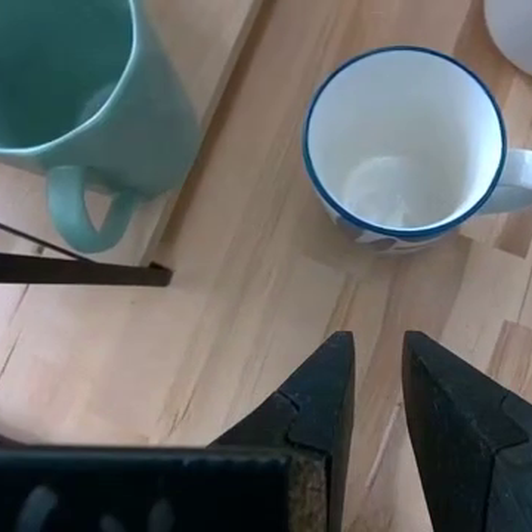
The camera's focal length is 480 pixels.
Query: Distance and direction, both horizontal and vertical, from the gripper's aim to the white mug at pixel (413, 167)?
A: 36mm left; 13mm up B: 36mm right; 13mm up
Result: B
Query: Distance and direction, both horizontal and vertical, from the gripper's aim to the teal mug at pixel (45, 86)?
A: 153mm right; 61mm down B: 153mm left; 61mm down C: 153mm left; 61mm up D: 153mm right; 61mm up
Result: C
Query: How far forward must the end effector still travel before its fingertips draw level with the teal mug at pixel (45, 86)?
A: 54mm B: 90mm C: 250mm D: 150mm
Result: D
